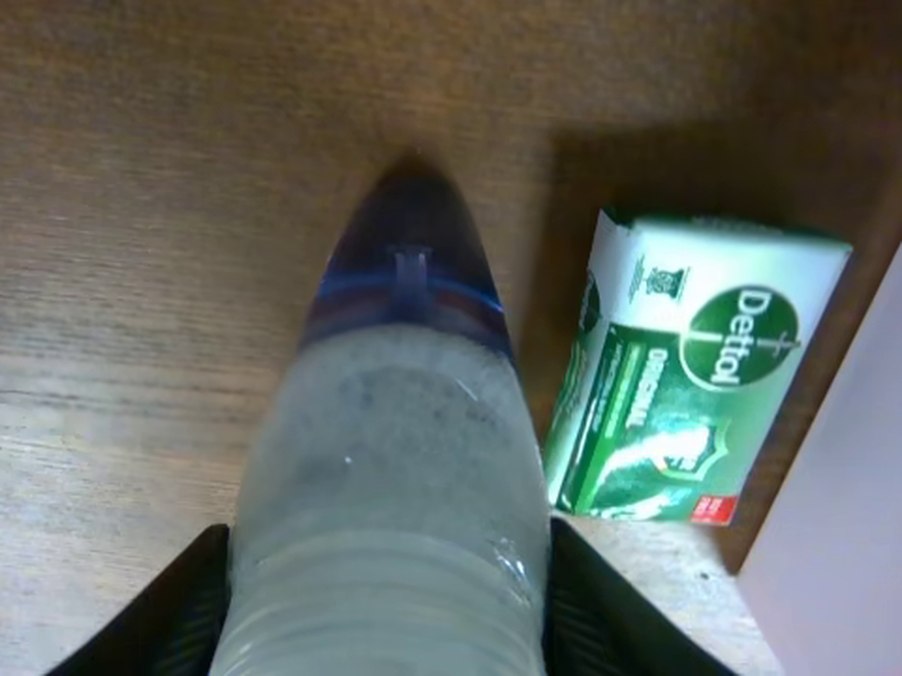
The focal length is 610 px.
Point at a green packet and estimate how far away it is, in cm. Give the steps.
Pixel: (711, 288)
Endpoints: (574, 345), (785, 395)
Size in the image = √((785 - 574)² + (395 - 345)²) = 217 px
Physical size ≈ 5.5 cm
Depth = focal length × physical size / size in the image = 610 × 5.5 / 217 = 15.5 cm
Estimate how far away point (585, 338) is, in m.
0.163
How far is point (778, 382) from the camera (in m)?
0.155
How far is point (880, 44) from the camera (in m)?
0.145
